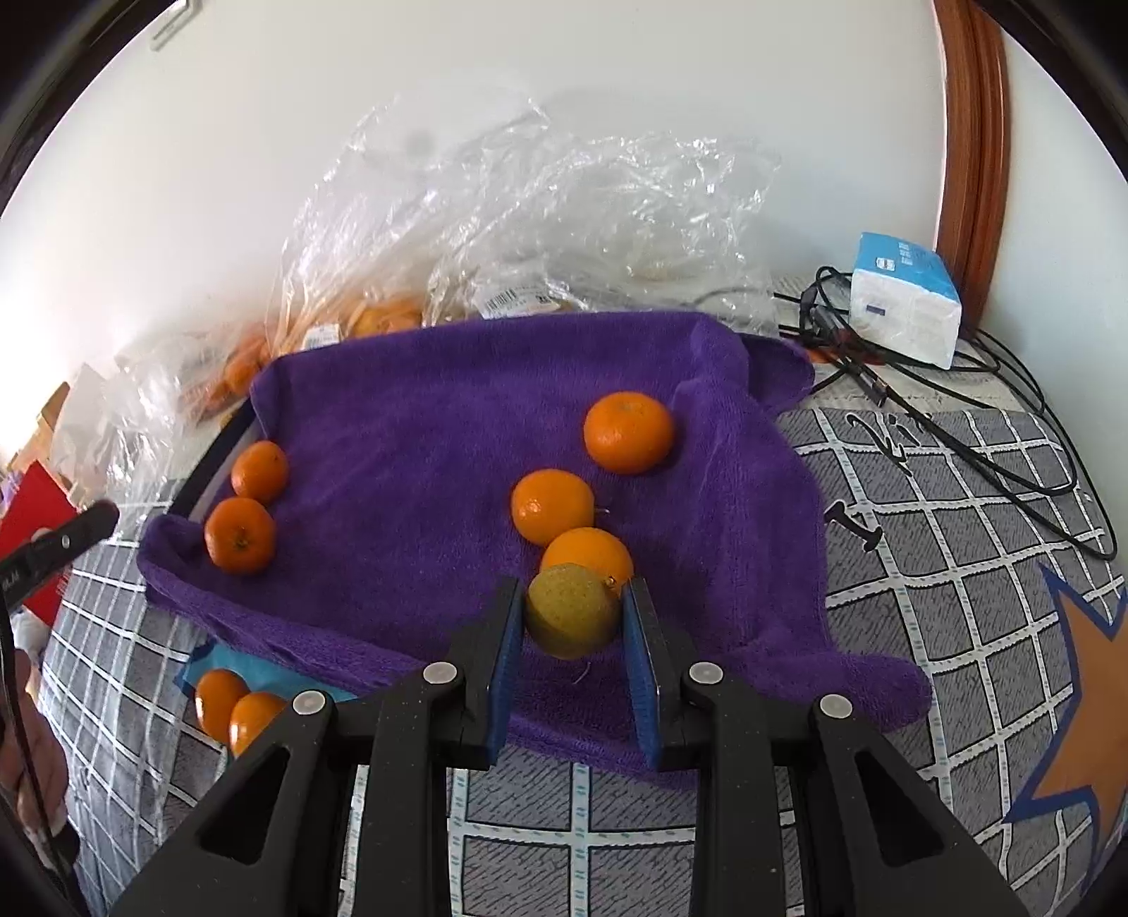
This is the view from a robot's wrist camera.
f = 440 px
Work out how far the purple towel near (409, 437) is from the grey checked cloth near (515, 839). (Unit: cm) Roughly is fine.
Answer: 21 cm.
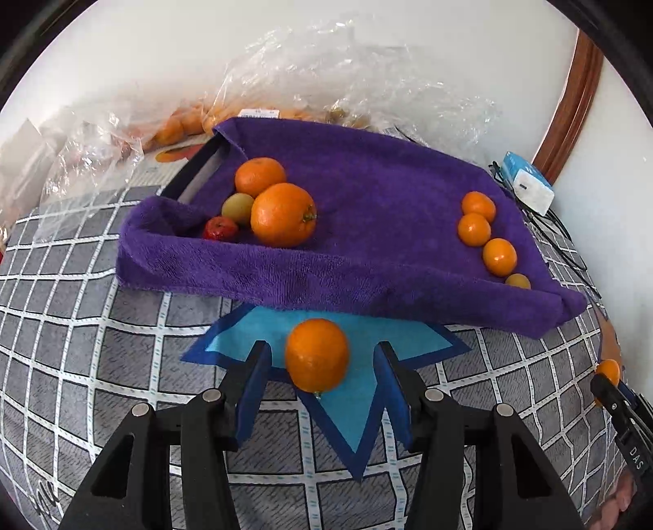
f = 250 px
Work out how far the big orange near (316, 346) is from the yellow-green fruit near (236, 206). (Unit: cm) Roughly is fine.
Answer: 11 cm.
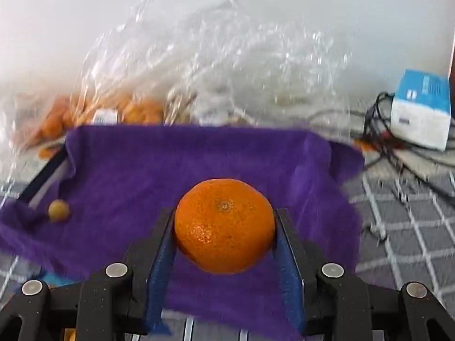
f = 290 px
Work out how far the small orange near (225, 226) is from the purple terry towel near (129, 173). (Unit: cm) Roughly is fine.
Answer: 27 cm.
